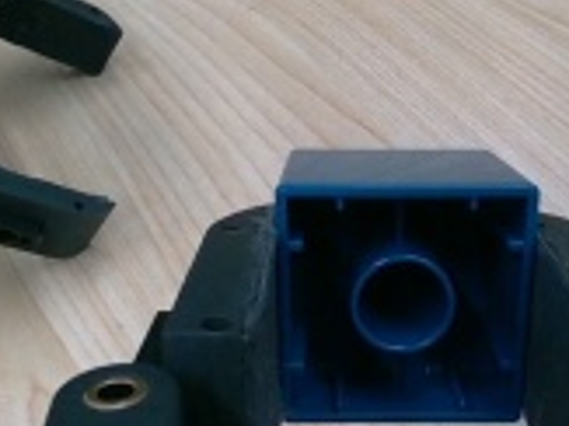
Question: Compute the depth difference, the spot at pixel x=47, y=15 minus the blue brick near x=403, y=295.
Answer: 157 mm

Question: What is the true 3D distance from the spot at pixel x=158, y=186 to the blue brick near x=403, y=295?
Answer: 151 mm

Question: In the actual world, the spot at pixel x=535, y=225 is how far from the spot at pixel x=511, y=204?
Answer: 4 mm

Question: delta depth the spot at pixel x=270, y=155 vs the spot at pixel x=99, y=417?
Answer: 178 mm

